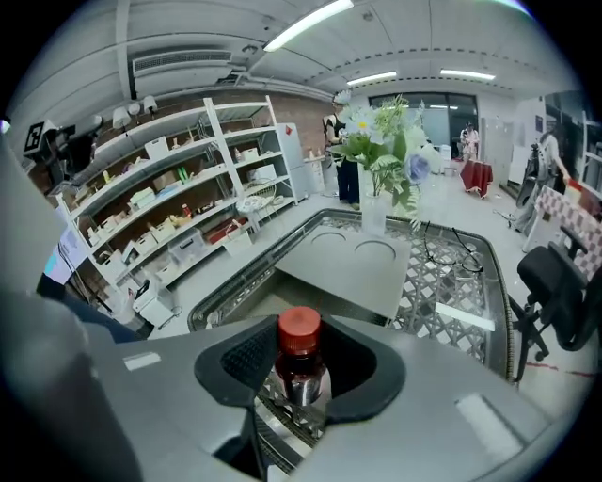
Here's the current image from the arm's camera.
Q: Is pixel (273, 157) farther from the camera than pixel (312, 168)? True or false?
A: False
Q: Is pixel (277, 121) farther from the camera than pixel (213, 181)? True or false?
A: True
Q: Is pixel (266, 192) farther from the camera than pixel (264, 156)? True or false?
A: True
Q: Estimate how far pixel (273, 157) lies from pixel (311, 187) in the physical scene. (in feet) Just the number.
A: 3.7
Q: Is the camera more than 5.8 ft away from pixel (311, 187)? True or false?
A: True
Q: Between pixel (264, 156) and pixel (312, 168), what's the distance, in feet? Just the number.
A: 4.4
